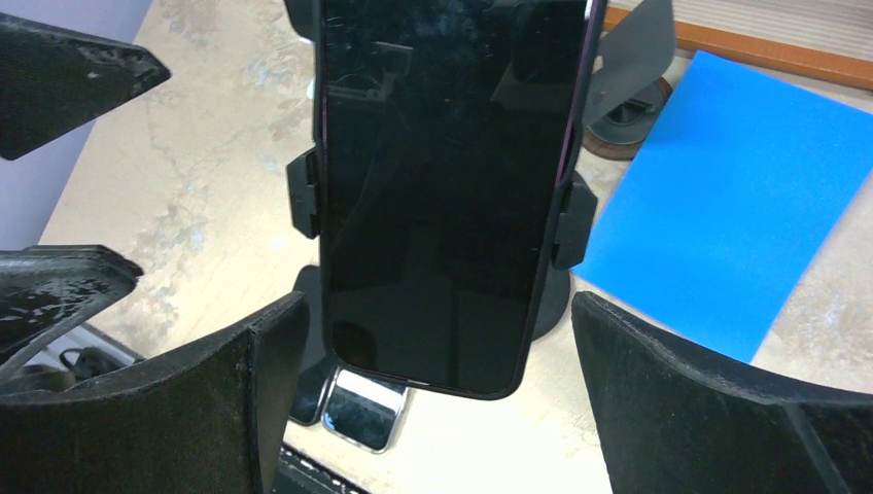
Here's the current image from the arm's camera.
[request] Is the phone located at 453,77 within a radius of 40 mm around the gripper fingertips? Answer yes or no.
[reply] No.
